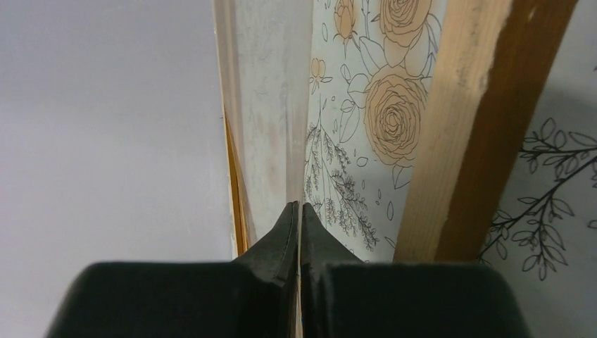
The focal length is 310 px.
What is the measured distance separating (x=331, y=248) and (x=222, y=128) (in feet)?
1.492

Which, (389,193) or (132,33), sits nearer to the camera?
(389,193)

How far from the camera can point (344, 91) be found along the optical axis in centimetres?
15.0

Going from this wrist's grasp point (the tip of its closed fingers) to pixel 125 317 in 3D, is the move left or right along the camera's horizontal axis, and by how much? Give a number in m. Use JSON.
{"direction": "left", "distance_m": 0.017}

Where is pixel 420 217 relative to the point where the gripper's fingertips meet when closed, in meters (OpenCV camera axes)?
(0.042, -0.003, -0.044)

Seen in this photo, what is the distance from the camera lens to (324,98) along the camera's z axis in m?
0.170

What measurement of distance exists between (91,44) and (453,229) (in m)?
0.447

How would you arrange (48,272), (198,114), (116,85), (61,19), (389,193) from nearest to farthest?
(389,193), (61,19), (116,85), (198,114), (48,272)

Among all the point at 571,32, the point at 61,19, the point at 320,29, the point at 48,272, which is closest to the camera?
the point at 571,32

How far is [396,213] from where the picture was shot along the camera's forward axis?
12.8 centimetres

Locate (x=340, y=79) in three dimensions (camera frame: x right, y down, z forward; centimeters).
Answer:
(2.0, -4.6, 15.2)

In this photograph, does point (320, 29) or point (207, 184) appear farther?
point (207, 184)

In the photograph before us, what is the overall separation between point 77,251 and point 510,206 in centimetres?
66.4

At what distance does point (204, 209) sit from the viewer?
602mm

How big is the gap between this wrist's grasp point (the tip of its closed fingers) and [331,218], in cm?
4.4

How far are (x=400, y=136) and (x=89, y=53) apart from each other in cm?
41.8

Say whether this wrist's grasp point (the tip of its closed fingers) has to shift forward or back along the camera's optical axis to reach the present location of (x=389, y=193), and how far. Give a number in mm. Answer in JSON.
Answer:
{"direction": "back", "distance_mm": 19}

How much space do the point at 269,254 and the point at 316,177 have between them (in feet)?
0.389

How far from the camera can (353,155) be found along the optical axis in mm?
152

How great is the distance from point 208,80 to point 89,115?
0.170m

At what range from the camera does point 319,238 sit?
96 mm

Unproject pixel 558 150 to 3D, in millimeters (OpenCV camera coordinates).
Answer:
(59, -5, 70)

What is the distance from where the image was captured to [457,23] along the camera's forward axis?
81mm

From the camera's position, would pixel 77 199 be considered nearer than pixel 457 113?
No

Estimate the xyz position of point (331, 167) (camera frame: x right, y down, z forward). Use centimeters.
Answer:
(1.7, -0.3, 17.7)

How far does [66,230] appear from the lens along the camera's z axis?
509 mm

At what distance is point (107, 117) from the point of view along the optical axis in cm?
42.7
